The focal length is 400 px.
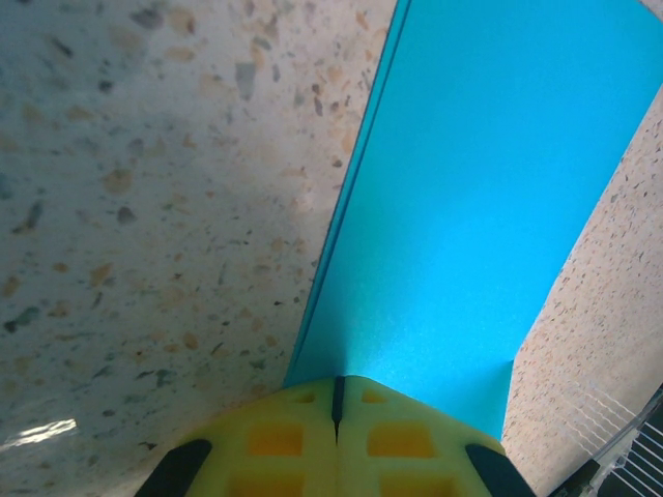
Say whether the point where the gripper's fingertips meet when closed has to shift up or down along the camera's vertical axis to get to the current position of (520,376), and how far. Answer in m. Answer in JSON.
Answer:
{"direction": "down", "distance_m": 0.020}

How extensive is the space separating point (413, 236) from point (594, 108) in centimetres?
6.1

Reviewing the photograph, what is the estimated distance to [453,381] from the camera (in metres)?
0.128

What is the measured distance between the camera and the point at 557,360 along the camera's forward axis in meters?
0.189

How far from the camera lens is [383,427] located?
0.069m

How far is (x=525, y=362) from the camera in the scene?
0.163 meters

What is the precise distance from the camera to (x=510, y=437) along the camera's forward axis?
206mm

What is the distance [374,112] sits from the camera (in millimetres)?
63

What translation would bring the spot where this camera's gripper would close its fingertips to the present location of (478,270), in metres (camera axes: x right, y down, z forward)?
(0.037, -0.028, 0.011)

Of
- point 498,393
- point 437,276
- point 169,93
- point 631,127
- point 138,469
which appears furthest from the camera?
point 498,393

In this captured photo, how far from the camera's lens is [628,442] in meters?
0.567

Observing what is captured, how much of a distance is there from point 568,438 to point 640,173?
25.6cm

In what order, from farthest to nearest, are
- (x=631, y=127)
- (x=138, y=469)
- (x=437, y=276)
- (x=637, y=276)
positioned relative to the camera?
1. (x=637, y=276)
2. (x=631, y=127)
3. (x=437, y=276)
4. (x=138, y=469)

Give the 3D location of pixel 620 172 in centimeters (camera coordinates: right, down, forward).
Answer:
(9.2, -2.4, 12.7)

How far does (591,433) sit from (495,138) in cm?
39.0

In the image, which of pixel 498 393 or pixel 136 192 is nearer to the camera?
pixel 136 192

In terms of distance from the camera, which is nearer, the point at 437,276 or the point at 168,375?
the point at 168,375

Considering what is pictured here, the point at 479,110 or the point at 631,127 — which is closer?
the point at 479,110

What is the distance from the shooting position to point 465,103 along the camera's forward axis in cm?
7.4

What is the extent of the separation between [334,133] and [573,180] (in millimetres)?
85

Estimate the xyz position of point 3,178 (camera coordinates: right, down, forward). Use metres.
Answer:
(-0.034, -0.007, 0.041)

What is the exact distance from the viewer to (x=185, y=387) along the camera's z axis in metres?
0.068

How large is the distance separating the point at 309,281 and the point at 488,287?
62mm

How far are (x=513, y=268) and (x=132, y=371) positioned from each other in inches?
3.94

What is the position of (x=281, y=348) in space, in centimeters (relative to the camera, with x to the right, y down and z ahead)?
(-1.0, 1.9, 7.7)

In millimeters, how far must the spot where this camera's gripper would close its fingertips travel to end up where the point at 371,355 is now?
12

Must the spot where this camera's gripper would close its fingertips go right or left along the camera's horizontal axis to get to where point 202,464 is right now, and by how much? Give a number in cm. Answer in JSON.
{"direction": "left", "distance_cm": 2.0}
